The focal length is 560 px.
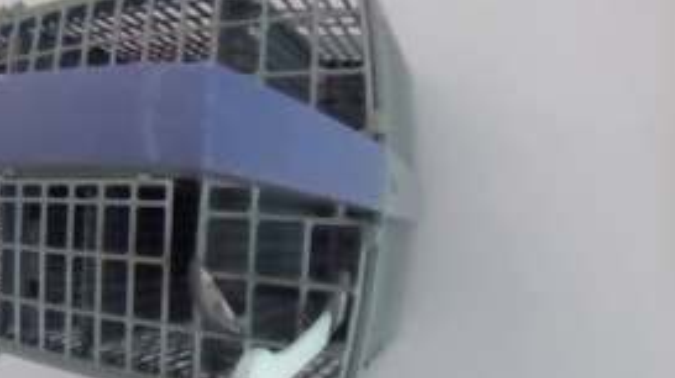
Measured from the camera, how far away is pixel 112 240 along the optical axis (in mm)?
186

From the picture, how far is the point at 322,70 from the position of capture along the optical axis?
0.164m

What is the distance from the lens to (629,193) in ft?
0.819

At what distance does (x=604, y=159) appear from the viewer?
254mm

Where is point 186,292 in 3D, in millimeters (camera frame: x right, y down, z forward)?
(-50, 34, 180)

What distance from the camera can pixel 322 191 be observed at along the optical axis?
11.4 centimetres

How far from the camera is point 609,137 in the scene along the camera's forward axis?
255mm

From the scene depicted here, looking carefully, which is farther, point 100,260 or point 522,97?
point 522,97

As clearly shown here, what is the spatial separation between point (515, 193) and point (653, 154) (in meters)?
0.076

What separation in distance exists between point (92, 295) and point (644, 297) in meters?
0.246

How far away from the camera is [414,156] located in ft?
0.913

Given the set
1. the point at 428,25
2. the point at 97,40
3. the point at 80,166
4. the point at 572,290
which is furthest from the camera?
the point at 428,25

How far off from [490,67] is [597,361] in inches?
5.99

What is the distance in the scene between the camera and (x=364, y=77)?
16.1cm

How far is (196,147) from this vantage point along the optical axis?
0.079 m

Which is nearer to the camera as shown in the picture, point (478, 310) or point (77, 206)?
point (77, 206)

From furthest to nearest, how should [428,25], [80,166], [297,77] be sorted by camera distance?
[428,25] → [297,77] → [80,166]

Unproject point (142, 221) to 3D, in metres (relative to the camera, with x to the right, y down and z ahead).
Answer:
(-0.067, 0.010, 0.185)

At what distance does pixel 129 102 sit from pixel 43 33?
16.1 cm

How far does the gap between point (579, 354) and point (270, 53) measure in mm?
198

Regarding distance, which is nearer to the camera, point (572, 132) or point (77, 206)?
point (77, 206)

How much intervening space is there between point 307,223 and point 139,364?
83mm

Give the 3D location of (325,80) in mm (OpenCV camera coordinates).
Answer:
(-3, -33, 170)
